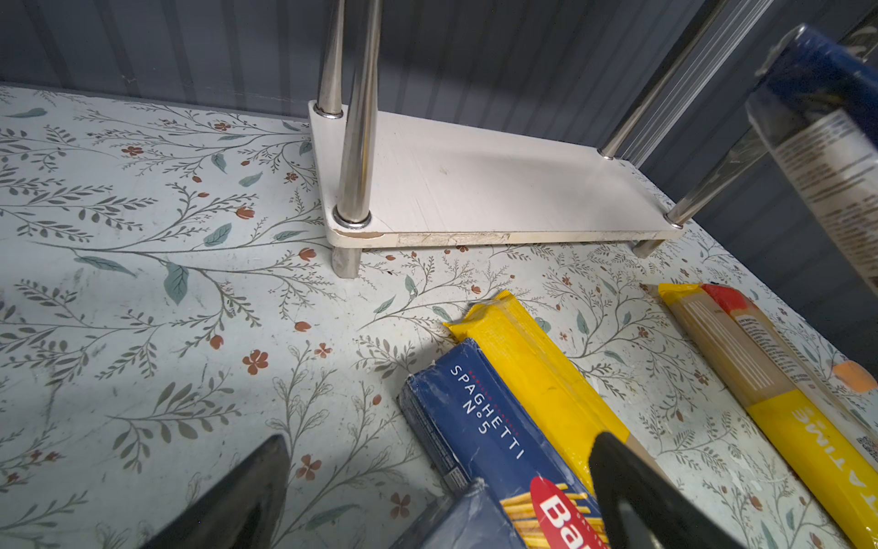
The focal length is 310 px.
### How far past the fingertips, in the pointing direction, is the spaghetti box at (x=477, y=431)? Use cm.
Approx. 7.4cm

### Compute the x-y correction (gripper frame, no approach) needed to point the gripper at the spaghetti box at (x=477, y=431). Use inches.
1.0in to the right, 3.4in down

